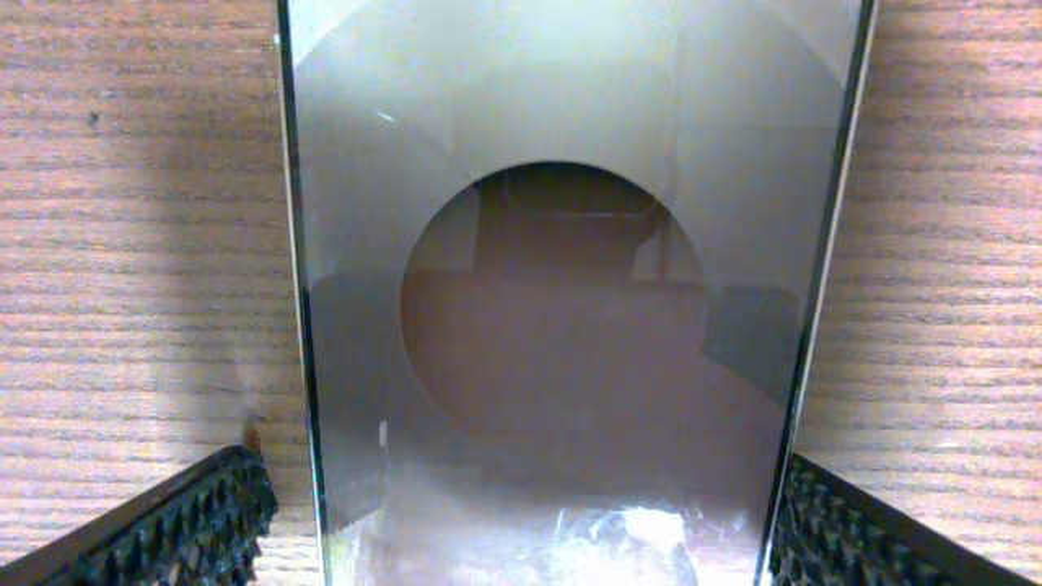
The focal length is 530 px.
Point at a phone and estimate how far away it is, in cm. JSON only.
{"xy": [565, 160], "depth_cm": 7.7}
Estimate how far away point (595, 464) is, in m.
0.092
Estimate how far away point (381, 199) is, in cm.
8.0
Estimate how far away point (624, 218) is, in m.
0.080
